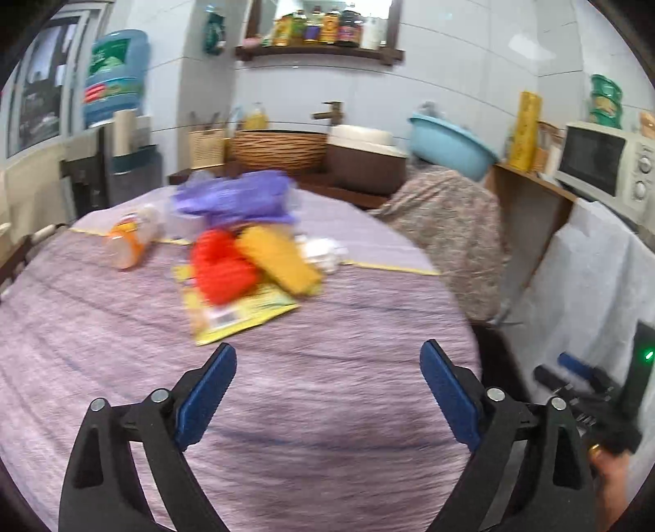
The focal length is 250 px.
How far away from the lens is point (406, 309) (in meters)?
0.289

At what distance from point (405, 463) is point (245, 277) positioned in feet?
0.729

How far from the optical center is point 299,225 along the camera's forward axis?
17.21 inches

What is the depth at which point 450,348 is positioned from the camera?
241mm

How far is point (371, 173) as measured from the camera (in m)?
0.638

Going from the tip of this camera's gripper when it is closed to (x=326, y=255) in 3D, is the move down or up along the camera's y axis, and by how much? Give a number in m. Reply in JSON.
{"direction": "up", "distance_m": 0.058}

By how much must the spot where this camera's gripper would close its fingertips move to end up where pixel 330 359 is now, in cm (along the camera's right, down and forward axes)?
(0.2, 4.2, 8.6)

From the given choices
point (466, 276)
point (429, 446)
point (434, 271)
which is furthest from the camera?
point (466, 276)

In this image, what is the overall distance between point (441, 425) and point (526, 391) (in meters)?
0.373

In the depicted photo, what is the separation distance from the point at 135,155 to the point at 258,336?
0.876 metres

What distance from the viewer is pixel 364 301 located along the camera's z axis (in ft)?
0.957

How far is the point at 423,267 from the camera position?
1.219ft

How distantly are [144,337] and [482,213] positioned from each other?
32.44 inches

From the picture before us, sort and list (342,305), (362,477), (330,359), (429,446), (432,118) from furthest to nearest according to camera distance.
(432,118) → (342,305) → (330,359) → (429,446) → (362,477)

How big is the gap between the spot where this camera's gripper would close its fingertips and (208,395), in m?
0.069

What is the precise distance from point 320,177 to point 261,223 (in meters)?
0.556

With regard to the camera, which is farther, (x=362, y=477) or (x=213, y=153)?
(x=213, y=153)

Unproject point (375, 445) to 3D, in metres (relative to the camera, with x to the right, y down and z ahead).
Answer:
(0.034, 0.126, 0.153)

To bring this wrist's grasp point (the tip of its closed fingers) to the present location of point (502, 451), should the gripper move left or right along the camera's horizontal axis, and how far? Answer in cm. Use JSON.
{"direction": "right", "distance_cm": 4.6}

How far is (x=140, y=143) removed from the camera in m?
0.672

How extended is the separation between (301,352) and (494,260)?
76.7 centimetres

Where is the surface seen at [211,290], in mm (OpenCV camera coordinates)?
(-111, 15, 221)

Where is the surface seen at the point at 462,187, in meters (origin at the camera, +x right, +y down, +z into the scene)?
(0.385, -0.251, 0.621)

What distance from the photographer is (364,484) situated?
126mm

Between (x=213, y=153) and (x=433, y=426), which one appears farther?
(x=213, y=153)

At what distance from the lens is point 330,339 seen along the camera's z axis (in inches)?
9.32
